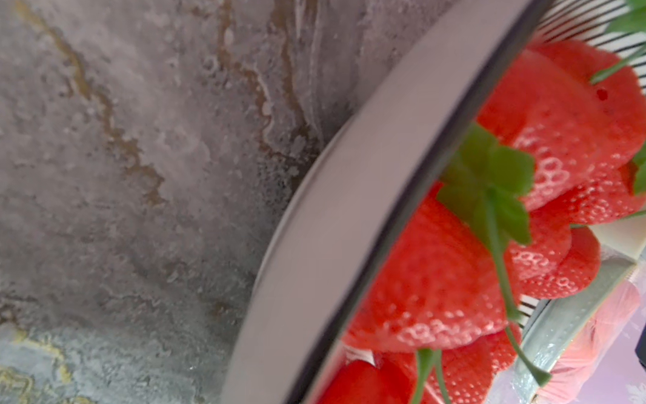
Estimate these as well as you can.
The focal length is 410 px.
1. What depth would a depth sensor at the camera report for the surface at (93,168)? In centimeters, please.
About 7.2 cm
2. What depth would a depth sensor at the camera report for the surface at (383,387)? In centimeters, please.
About 14.0 cm
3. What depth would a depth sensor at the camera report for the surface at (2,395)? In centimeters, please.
About 7.7 cm
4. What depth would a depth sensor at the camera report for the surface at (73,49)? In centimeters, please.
About 6.1 cm
